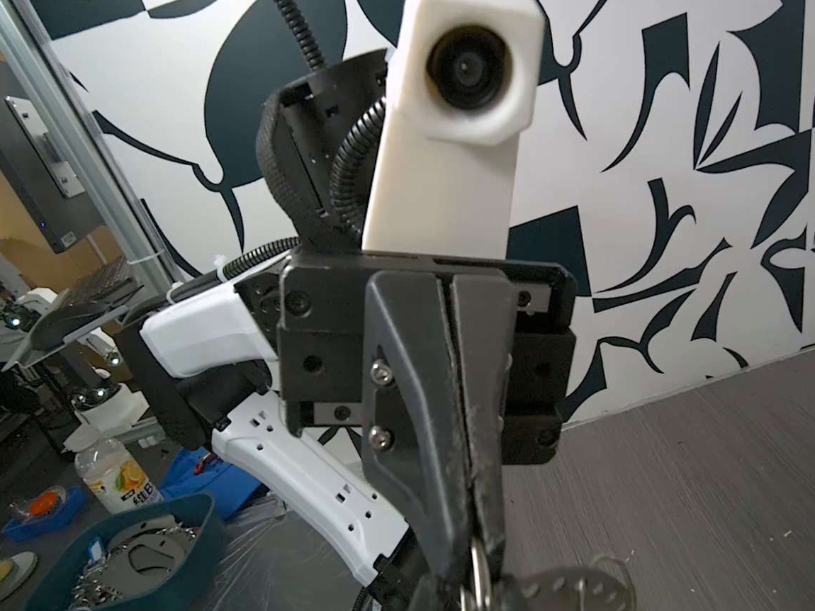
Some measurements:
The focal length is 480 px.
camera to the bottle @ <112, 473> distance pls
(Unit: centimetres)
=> 72.9 cm
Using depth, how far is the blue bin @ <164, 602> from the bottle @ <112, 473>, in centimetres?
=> 22.5 cm
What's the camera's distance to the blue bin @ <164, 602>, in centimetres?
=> 61.9 cm
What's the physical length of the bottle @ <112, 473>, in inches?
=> 5.7 in
